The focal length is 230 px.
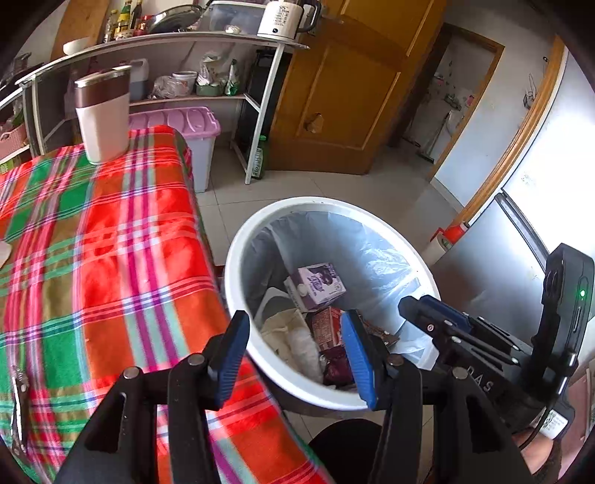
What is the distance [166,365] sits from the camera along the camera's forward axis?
127mm

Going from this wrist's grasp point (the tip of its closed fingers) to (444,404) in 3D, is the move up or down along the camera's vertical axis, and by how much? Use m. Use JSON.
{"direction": "down", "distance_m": 0.018}

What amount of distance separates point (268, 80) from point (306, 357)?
3.099ft

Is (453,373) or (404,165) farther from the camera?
(404,165)

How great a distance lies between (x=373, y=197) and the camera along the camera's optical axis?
4.652 feet

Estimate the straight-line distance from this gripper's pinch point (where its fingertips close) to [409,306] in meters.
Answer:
0.098

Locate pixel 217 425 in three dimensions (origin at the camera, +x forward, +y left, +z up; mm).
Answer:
(112, 50, -109)

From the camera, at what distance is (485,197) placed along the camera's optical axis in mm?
799

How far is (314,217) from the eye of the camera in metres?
0.292

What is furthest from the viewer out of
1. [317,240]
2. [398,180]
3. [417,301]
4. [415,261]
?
[398,180]

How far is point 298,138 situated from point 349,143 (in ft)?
1.164

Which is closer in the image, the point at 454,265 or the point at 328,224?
the point at 328,224

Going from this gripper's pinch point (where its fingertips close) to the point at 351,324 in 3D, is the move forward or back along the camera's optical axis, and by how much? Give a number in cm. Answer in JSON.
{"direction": "back", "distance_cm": 2.7}

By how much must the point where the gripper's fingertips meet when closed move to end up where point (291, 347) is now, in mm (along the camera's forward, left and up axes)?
(123, 3, -71)

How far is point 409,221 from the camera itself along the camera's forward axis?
1.397 meters

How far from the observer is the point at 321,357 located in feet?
0.811

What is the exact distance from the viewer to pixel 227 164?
46.12 inches

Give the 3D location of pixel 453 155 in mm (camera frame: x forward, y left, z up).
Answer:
(1762, -1642, 1039)

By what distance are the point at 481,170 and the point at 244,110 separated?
2182mm

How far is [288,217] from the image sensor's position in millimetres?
271

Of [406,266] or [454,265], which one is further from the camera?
[454,265]

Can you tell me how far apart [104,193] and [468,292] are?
87.6cm

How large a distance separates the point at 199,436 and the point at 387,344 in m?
0.253

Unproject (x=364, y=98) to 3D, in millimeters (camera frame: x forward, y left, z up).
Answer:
(1031, -398, 894)

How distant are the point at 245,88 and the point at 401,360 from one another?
132.6 centimetres

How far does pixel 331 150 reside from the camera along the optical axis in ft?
4.186

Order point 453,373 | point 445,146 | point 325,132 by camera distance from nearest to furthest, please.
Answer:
point 453,373, point 325,132, point 445,146
